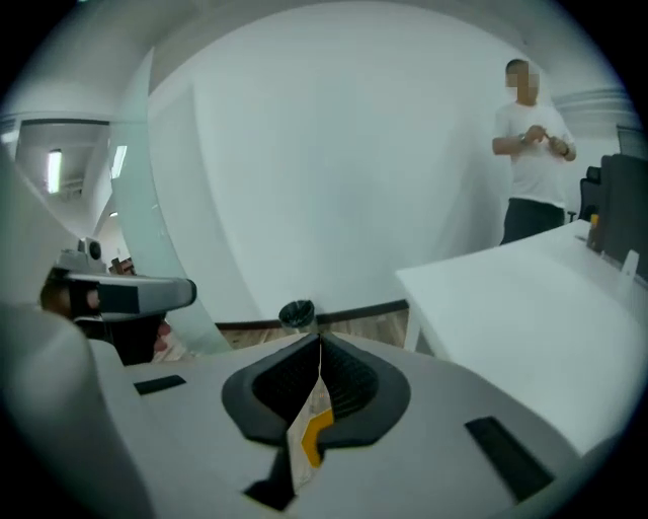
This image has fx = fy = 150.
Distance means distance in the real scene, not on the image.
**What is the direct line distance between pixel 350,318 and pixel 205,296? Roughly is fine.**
131 cm

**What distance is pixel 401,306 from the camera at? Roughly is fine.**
111 cm

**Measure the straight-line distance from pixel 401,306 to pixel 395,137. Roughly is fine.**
118 cm

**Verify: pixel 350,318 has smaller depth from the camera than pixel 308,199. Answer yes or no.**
No

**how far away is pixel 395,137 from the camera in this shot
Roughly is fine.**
70 cm

